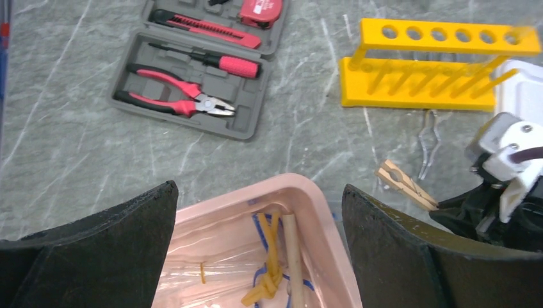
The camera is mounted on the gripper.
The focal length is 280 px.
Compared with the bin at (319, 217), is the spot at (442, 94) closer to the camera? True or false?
False.
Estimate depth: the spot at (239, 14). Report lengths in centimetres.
About 40.6 centimetres.
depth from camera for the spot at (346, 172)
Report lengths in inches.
Maybe 15.5 inches.
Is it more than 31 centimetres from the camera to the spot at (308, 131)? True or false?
True.
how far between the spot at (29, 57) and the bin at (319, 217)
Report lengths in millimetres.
The distance is about 457 millimetres.
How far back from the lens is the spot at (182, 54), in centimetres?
Estimated at 39.2 centimetres.
